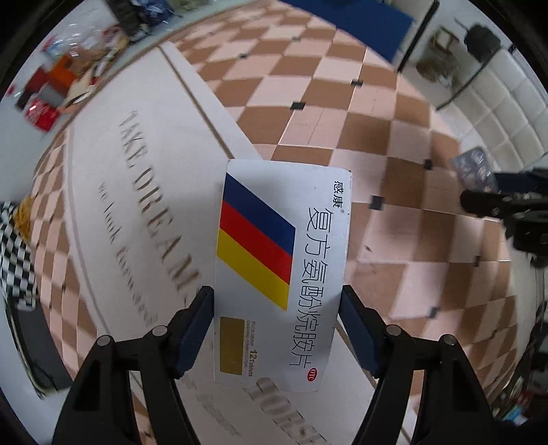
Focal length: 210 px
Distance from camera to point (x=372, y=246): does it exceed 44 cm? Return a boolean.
False
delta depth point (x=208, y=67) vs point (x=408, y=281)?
6.4 cm
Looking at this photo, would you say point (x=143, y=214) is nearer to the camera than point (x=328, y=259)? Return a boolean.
False
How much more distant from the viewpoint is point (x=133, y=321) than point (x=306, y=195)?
9.7 cm
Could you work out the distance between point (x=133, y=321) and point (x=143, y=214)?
13.5 cm
